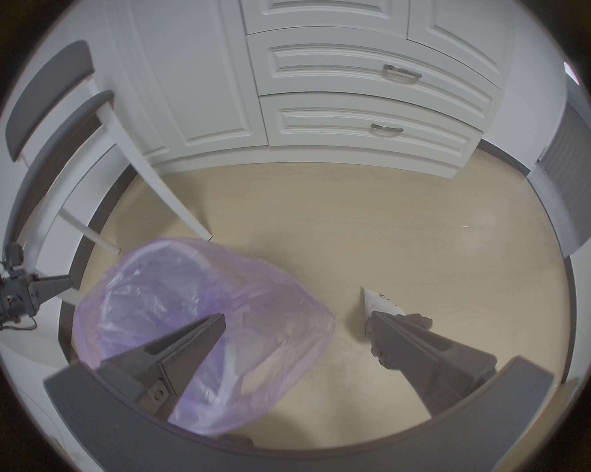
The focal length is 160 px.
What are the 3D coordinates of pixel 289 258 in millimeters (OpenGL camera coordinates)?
(-13, -58, -406)

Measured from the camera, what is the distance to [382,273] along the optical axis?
36.3cm

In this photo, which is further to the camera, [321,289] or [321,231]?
[321,231]

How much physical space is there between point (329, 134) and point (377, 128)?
0.511 ft

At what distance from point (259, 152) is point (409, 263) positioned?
625mm

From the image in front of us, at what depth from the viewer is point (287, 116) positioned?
1.395 feet

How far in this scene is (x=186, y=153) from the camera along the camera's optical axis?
55.2 centimetres

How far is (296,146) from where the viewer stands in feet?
1.74

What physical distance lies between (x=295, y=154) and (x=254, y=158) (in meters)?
0.17

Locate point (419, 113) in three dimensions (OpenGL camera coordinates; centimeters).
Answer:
(37.8, 37.3, -33.2)

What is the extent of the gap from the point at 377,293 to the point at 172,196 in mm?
492

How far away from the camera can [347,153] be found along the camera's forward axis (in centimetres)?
52.7

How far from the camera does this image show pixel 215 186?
57.0 cm

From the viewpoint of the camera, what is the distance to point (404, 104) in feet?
1.06

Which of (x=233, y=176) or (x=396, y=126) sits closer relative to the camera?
(x=396, y=126)

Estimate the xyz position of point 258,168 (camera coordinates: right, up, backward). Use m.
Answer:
(-0.144, 0.268, -0.596)

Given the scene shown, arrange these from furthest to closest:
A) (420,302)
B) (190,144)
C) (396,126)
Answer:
(190,144) → (396,126) → (420,302)

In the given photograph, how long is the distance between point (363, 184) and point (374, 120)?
0.703 feet

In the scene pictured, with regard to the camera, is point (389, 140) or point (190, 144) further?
point (190, 144)

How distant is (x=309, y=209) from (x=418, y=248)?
341 mm

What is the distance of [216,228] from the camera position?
46.9 centimetres

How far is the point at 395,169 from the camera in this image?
0.54 metres

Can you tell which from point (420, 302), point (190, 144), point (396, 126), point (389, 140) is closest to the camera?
point (420, 302)
